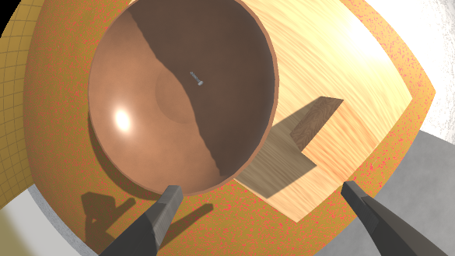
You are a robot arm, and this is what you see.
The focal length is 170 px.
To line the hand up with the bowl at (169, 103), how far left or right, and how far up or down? Left: 4.0 inches and up: 1.9 inches
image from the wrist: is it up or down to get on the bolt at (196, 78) Up
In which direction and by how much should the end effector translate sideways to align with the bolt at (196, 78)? Left: 2.5 inches
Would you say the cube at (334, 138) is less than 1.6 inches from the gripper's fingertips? No
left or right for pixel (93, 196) Left
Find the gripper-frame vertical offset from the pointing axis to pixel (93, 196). Down: 4.8 inches
